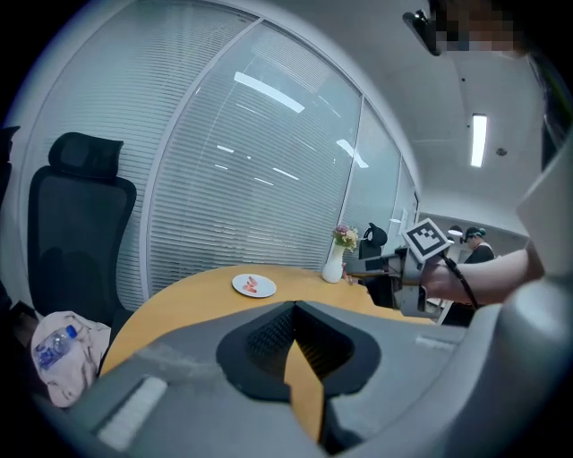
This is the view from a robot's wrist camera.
Who's closer to the camera, the spot at pixel x=393, y=201 or the spot at pixel x=236, y=192? Reply in plain English.
Between the spot at pixel x=393, y=201 and the spot at pixel x=236, y=192, the one more in the foreground is the spot at pixel x=236, y=192.
Could you check if the spot at pixel x=192, y=205 is closer to the camera than 700 mm? (Y/N)
Y.
How far is the spot at pixel x=347, y=233 away from the spot at pixel x=362, y=145? Reply in plain English.
The estimated distance from the spot at pixel x=362, y=145 to the spot at pixel x=347, y=233 is 871 mm.
What's the z-distance of the spot at pixel x=347, y=233 from the camera? Reply in plain English.
The camera sees the spot at pixel x=347, y=233 at a depth of 601 mm.
